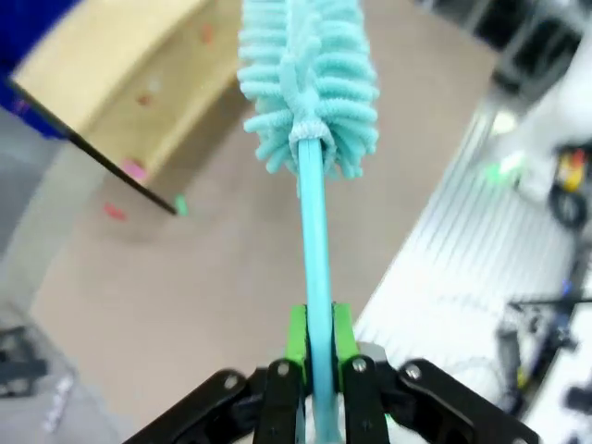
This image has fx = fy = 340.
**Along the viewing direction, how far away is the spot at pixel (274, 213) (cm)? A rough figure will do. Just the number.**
62

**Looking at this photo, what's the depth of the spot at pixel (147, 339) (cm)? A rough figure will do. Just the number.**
57

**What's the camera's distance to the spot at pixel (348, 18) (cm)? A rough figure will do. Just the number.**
13

